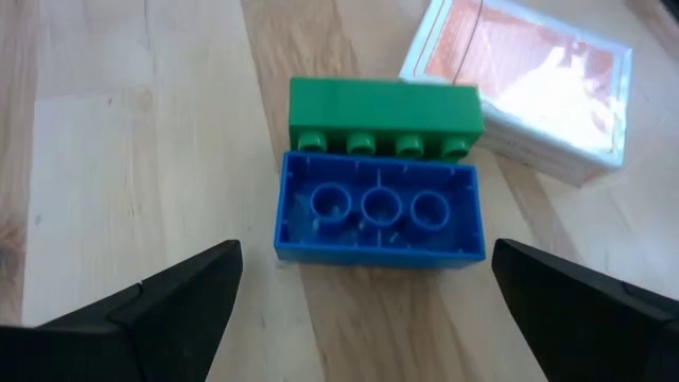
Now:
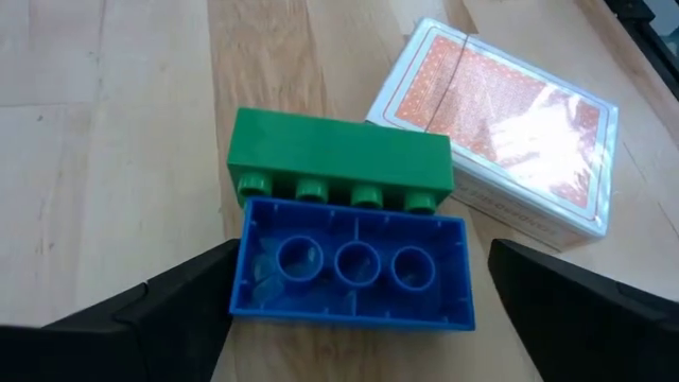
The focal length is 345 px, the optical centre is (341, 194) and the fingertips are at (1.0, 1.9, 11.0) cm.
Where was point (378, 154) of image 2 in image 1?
[416, 106]
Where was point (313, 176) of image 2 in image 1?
[362, 130]
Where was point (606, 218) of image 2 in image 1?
[622, 150]
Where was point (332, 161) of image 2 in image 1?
[377, 117]
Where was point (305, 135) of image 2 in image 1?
[351, 96]
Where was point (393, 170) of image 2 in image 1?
[430, 120]
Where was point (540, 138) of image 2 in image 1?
[557, 84]
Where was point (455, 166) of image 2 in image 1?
[483, 112]
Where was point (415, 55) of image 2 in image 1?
[437, 16]
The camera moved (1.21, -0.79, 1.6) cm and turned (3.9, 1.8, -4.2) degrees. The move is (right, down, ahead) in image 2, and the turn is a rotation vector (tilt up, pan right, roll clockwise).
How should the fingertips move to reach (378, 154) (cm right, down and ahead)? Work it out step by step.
Match in image 1: (416, 106)
Lens distortion: small
Corrected for the turn = (416, 106) rotated by (-3.9, -1.8, 4.2) degrees = (409, 136)
Shift in x = 409 - 378 = 31 px
Pixels from centre = 409 - 341 = 68 px
Depth = (focal length · move right - pixels from centre · move ahead) / shift = (345 · 1.21 - 68 · 1.6) / 31 = (417.45 - 108.8) / 31 = 308.65 / 31 = 10.0 cm
Right of the camera = (x - centre x) · depth / focal length = (378 - 341) · 10.0 / 345 = 1.1 cm
Down from the camera = (y - centre y) · depth / focal length = (154 - 194) · 10.0 / 345 = -1.2 cm
From the fingertips = (right, down, depth) - fingertips = (1.1, -1.2, 10.0) - (1.0, 1.9, 11.0) = (0.1, -3.1, -1.0) cm
Between the fingers? no
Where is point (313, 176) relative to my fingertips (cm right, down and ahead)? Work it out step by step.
Match in image 1: (362, 130)
Lens distortion: small
Corrected for the turn = (362, 130) rotated by (-3.9, -1.8, 4.2) degrees = (355, 155)
Shift in x = 355 - 313 = 42 px
Pixels from centre = 355 - 341 = 14 px
Depth = (focal length · move right - pixels from centre · move ahead) / shift = (345 · 1.21 - 14 · 1.6) / 42 = (417.45 - 22.4) / 42 = 395.05 / 42 = 9.4 cm
Right of the camera = (x - centre x) · depth / focal length = (313 - 341) · 9.4 / 345 = -0.8 cm
Down from the camera = (y - centre y) · depth / focal length = (176 - 194) · 9.4 / 345 = -0.5 cm
From the fingertips = (right, down, depth) - fingertips = (-0.8, -0.5, 9.4) - (1.0, 1.9, 11.0) = (-1.8, -2.4, -1.6) cm
Between the fingers? no
